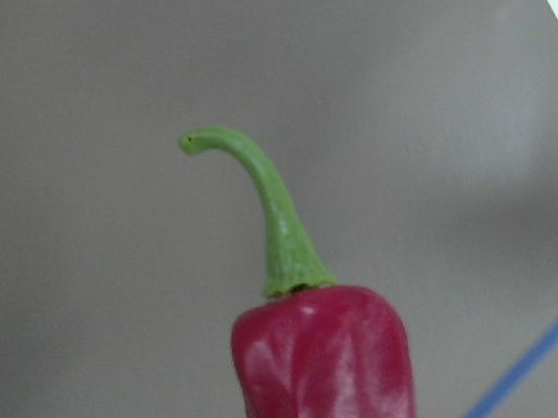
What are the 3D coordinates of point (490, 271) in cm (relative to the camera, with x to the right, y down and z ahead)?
(11.6, 3.4, 32.3)

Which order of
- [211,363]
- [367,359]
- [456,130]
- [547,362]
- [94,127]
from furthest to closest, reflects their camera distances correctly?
[547,362], [456,130], [211,363], [94,127], [367,359]

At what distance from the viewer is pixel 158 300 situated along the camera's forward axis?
0.271m

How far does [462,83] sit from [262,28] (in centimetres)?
11.2

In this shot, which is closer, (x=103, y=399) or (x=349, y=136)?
(x=103, y=399)

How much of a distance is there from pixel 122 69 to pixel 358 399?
20.4 cm

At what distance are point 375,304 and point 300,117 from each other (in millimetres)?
192

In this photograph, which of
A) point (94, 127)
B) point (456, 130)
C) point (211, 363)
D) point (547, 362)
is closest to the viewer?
point (94, 127)

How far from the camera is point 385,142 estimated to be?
30.1 cm

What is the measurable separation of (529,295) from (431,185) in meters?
0.088

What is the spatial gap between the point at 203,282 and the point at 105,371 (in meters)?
0.057

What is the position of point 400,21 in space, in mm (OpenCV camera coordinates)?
(62, -96, 300)

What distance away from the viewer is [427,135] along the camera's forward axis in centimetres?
30.8

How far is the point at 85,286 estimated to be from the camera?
0.262 metres

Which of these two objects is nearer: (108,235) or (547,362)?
(108,235)

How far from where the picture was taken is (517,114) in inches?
12.74

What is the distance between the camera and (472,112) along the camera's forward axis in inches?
12.41

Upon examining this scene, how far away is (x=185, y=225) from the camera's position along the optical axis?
27.3 centimetres

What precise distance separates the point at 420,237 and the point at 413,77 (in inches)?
3.28

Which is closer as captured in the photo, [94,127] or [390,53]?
[94,127]

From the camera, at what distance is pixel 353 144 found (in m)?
0.296

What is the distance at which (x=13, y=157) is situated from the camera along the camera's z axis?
0.820 ft

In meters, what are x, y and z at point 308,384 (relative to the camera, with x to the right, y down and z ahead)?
(0.005, 0.029, 0.097)
